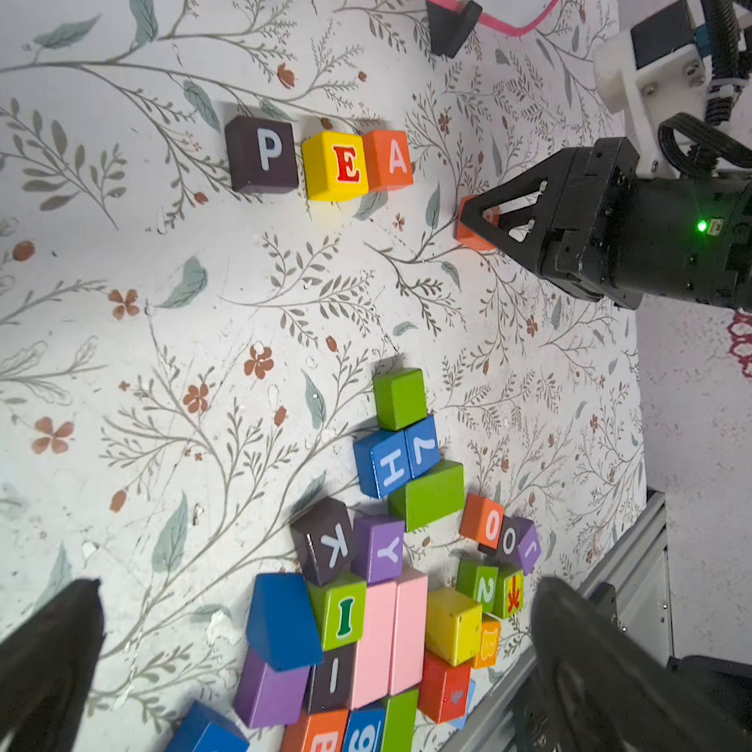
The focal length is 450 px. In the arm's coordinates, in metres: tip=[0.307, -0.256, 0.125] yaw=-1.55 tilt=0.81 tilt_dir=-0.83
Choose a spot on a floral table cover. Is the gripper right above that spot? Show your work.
Floral table cover: at (48, 354)
Where the gripper would land: (154, 477)
Error right in the picture ≈ -0.040 m
Error up in the picture ≈ 0.051 m
Picture right, in the arm's axes = (cos(yaw), sin(yaw)) = (cos(-1.55), sin(-1.55)) = (0.021, -1.000)
Picture up, in the arm's axes = (-sin(yaw), cos(yaw)) = (1.000, 0.021)
Move = error right × picture right + error up × picture up = -0.040 × (0.021, -1.000) + 0.051 × (1.000, 0.021) = (0.050, 0.041) m
Goal = tip + move = (0.307, -0.256) + (0.050, 0.041) = (0.357, -0.215) m
Length of the move = √(0.050² + 0.041²) = 0.065 m
Lined up (within 0.02 m)? 0.065 ≥ 0.02, so no
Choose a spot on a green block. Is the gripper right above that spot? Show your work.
Green block: at (397, 387)
Where the gripper would land: (154, 477)
Error right in the picture ≈ 0.138 m
Error up in the picture ≈ 0.032 m
Picture right, in the arm's axes = (cos(yaw), sin(yaw)) = (cos(-1.55), sin(-1.55)) = (0.021, -1.000)
Picture up, in the arm's axes = (-sin(yaw), cos(yaw)) = (1.000, 0.021)
Move = error right × picture right + error up × picture up = 0.138 × (0.021, -1.000) + 0.032 × (1.000, 0.021) = (0.035, -0.137) m
Goal = tip + move = (0.307, -0.256) + (0.035, -0.137) = (0.342, -0.393) m
Length of the move = √(0.035² + (-0.137)²) = 0.141 m
Lined up (within 0.02 m)? 0.141 ≥ 0.02, so no
